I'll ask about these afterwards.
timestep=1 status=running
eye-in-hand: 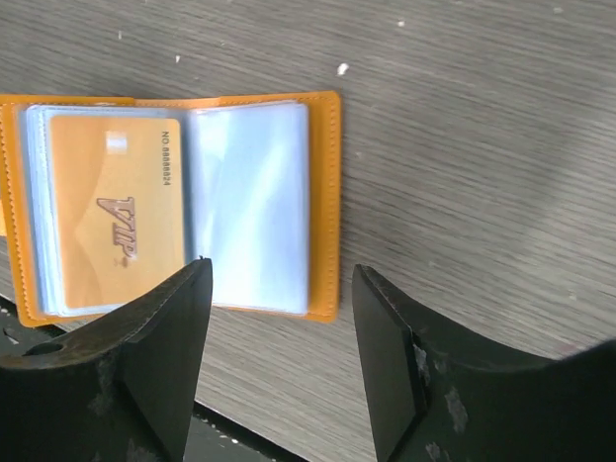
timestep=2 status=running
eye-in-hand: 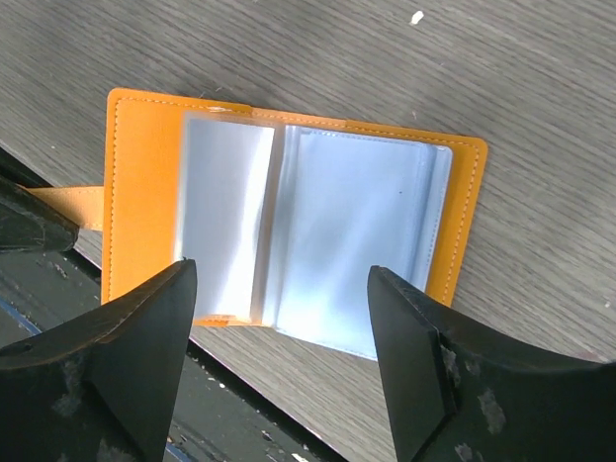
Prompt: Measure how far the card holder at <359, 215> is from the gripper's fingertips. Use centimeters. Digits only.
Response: 4.2

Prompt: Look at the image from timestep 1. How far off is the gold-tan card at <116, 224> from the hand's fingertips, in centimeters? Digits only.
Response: 8.8

